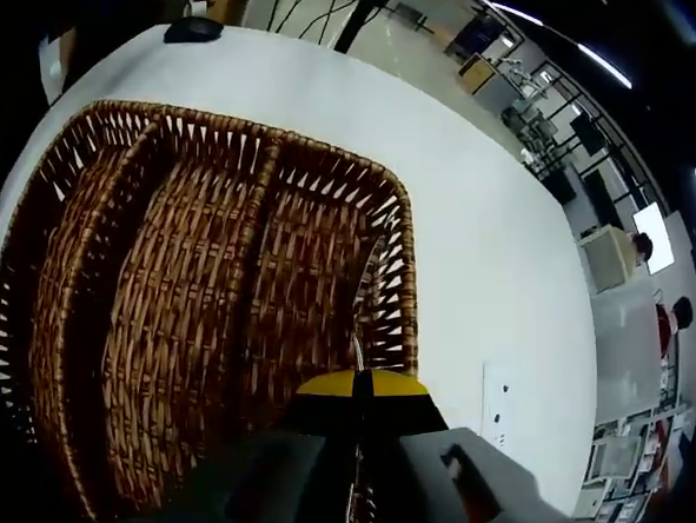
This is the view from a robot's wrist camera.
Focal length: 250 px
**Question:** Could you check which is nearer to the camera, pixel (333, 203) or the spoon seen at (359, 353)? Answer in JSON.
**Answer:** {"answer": "spoon seen at (359, 353)"}

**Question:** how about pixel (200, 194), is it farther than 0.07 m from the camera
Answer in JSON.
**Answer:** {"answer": true}

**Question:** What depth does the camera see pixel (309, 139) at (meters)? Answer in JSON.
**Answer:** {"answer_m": 0.129}

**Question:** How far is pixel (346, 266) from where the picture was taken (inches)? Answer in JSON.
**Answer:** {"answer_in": 6.4}

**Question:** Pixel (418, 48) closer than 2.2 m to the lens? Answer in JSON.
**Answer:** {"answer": false}

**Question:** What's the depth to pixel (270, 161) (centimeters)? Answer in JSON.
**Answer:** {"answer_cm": 11.7}

